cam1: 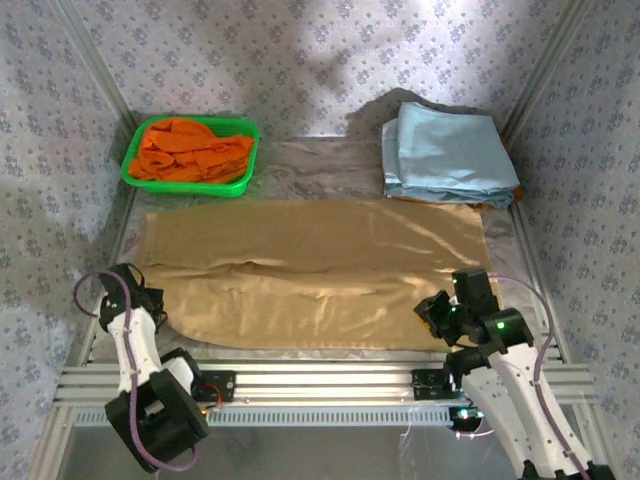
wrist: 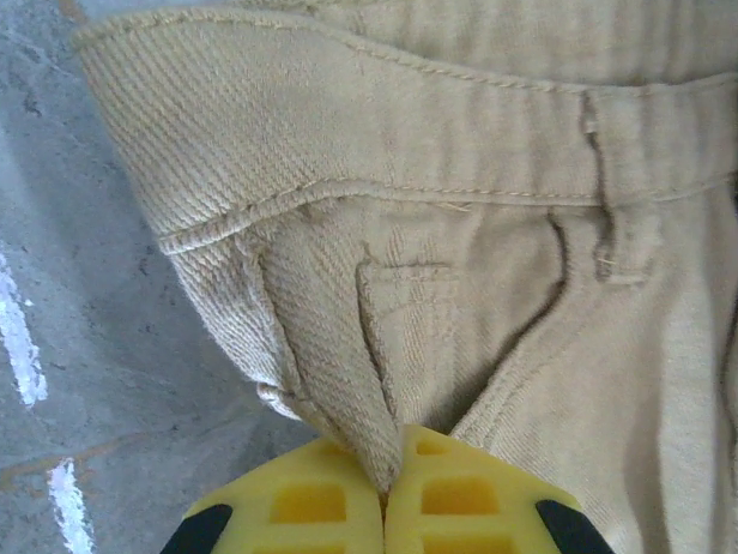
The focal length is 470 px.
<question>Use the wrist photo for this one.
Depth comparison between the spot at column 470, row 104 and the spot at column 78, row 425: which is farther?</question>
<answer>The spot at column 470, row 104.</answer>
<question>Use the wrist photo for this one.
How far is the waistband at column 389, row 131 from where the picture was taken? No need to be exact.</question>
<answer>116 mm.</answer>
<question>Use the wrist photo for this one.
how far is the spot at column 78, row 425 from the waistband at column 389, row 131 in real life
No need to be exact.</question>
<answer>100 mm.</answer>
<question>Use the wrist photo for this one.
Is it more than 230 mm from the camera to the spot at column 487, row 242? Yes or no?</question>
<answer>No.</answer>
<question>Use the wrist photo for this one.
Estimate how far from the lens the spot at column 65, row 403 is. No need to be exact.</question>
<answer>105 mm.</answer>
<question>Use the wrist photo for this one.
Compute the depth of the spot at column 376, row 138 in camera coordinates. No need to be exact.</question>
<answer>112 mm.</answer>
